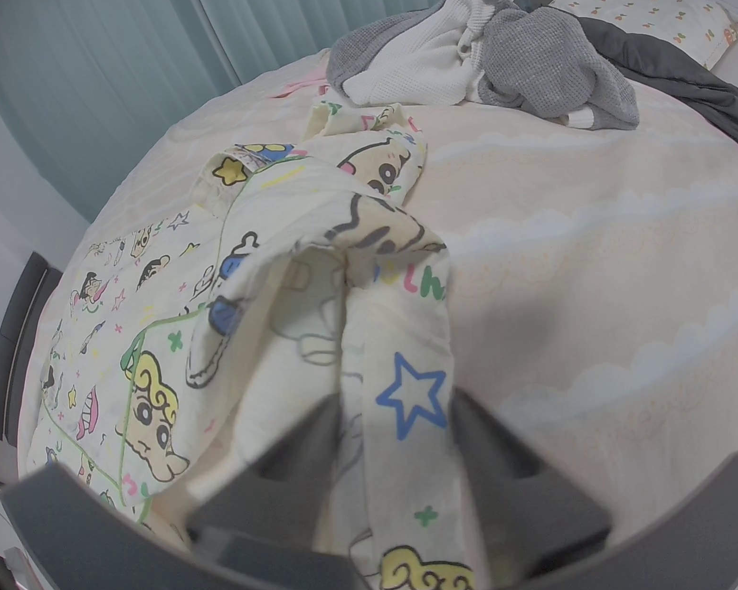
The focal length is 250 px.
point [434, 109] further from lens than point [253, 123] no
Let me know the depth of point [362, 94]. No need to be exact. Answer in a sentence. The depth is 0.18 metres.
How far is point [284, 68] from where the picture was taken? No need to be exact. Tell me briefly. 0.63 metres.
